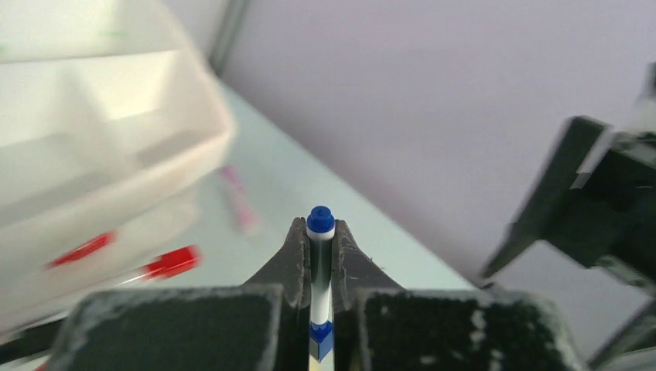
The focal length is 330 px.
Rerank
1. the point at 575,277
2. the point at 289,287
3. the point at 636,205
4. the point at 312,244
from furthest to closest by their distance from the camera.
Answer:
the point at 575,277, the point at 636,205, the point at 312,244, the point at 289,287

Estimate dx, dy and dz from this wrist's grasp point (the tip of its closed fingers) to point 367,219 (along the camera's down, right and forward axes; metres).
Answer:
(0.040, 0.068, 0.447)

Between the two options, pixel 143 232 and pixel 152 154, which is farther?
pixel 143 232

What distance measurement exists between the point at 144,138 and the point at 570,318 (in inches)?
31.54

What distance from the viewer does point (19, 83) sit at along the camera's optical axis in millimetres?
141

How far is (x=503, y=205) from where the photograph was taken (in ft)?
1.99

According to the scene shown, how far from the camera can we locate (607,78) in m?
0.47

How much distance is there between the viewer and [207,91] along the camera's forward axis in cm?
19.9

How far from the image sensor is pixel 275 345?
34 mm

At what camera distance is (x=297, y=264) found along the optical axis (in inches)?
3.63

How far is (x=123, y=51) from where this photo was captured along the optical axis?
20.7 cm

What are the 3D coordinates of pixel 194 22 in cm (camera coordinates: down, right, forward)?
(-28.0, -23.0, 56.1)

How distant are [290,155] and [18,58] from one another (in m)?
0.43

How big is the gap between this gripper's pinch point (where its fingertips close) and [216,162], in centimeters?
10.4

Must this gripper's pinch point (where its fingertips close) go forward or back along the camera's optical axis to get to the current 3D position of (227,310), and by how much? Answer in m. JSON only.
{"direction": "back", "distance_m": 0.117}

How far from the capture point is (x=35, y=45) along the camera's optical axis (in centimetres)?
17.9

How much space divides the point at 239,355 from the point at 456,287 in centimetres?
64.8

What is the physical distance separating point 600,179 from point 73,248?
0.31m

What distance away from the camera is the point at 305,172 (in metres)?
0.59

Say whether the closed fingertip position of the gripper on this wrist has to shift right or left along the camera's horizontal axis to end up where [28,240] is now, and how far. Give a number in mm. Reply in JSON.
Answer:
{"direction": "left", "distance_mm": 115}

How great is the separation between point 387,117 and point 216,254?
38.2 cm

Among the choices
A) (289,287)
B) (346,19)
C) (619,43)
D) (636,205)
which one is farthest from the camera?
(346,19)

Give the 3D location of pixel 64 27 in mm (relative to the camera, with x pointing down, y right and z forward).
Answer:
(-89, -148, 184)

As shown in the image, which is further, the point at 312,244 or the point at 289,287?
the point at 312,244

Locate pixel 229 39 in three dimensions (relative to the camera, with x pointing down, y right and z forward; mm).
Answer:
(-284, -193, 636)

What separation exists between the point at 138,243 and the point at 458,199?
555mm
